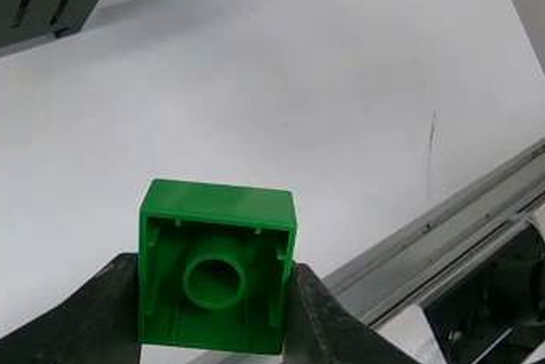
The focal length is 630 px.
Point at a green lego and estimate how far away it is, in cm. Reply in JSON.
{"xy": [217, 242], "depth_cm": 13.7}
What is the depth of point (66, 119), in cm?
46.8
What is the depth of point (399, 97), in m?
0.644
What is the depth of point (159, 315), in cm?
14.3
